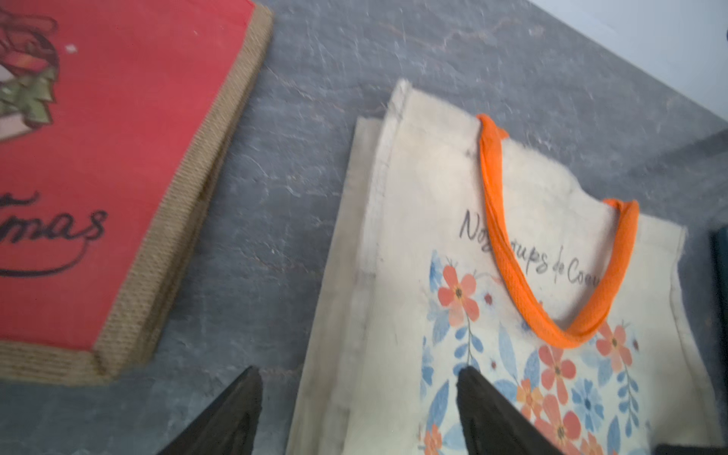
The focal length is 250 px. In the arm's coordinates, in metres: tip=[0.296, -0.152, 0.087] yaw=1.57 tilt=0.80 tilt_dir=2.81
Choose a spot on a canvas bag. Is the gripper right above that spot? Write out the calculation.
Canvas bag: pixel (615, 395)
Spot straight below the gripper: (324, 346)
Error right in the image: about 0.245 m
Error up in the image: about -0.046 m
Image right, in the arm's axes = (cos(yaw), sin(yaw)) = (cos(1.57), sin(1.57)) = (0.001, 1.000)
Image up, in the arm's axes = (-sin(yaw), cos(yaw)) = (-1.000, 0.001)
Move = error right * image right + error up * image up = 0.245 * (0.001, 1.000) + (-0.046) * (-1.000, 0.001) = (0.046, 0.245) m
New position = tip + move = (0.296, -0.152) + (0.046, 0.245) = (0.342, 0.093) m
Length of the move = sqrt(0.046^2 + 0.245^2) = 0.249 m
Lined up (within 0.02 m)? 0.249 >= 0.02, so no
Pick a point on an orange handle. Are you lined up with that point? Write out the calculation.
Orange handle: pixel (567, 338)
Spot straight below the gripper: (324, 346)
Error right in the image: about 0.183 m
Error up in the image: about -0.001 m
Image right, in the arm's axes = (cos(yaw), sin(yaw)) = (cos(1.57), sin(1.57)) = (0.001, 1.000)
Image up, in the arm's axes = (-sin(yaw), cos(yaw)) = (-1.000, 0.001)
Move = error right * image right + error up * image up = 0.183 * (0.001, 1.000) + (-0.001) * (-1.000, 0.001) = (0.001, 0.183) m
New position = tip + move = (0.296, -0.152) + (0.001, 0.183) = (0.297, 0.031) m
Length of the move = sqrt(0.001^2 + 0.183^2) = 0.183 m
Lined up (within 0.02 m)? 0.183 >= 0.02, so no
